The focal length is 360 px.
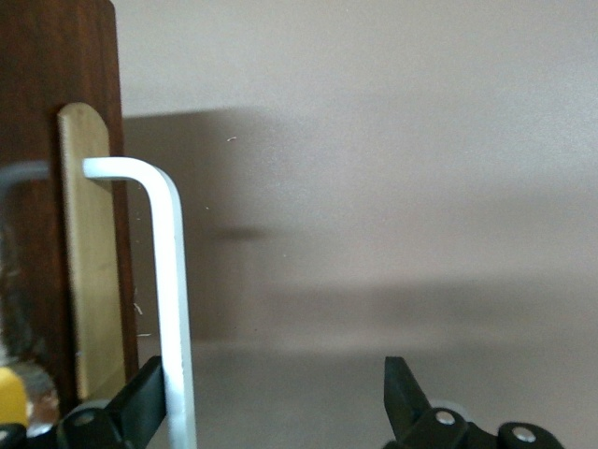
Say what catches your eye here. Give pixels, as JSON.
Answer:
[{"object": "handle bar", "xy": [173, 310]}]

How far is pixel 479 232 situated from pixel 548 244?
0.167ft

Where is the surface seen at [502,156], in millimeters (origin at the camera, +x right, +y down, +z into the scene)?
(146, -52, 263)

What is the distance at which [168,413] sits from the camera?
13.7 cm

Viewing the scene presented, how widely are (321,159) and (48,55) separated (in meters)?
0.176

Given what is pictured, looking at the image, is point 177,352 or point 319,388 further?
point 319,388

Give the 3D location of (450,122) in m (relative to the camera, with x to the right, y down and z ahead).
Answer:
(0.109, -0.078, 0.264)

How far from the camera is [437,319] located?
272mm

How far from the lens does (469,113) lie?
26.3 centimetres

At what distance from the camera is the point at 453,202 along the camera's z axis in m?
0.267

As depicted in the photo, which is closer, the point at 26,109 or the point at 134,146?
the point at 26,109

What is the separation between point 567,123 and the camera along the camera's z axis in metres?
0.259

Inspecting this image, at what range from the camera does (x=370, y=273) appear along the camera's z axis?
0.273 meters

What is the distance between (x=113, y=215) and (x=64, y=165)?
0.028 meters

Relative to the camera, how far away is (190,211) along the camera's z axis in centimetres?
27.7

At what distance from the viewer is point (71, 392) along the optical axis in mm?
131

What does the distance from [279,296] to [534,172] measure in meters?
0.209
